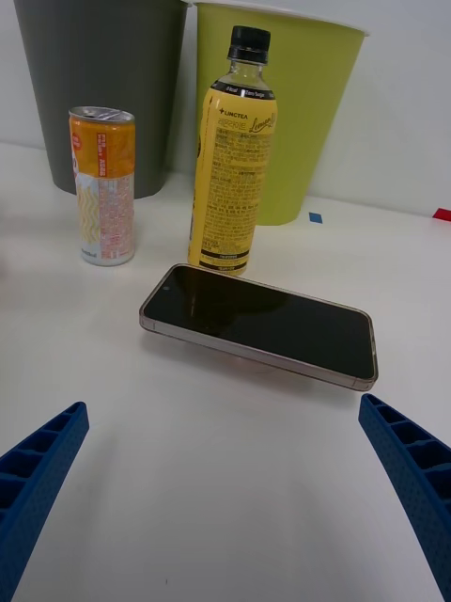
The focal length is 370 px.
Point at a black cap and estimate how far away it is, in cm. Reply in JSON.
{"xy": [249, 43], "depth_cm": 27.1}
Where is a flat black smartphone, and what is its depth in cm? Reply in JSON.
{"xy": [259, 323], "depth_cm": 26.0}
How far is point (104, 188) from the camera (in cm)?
31.2
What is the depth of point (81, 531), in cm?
17.2
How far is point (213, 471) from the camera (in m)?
0.206
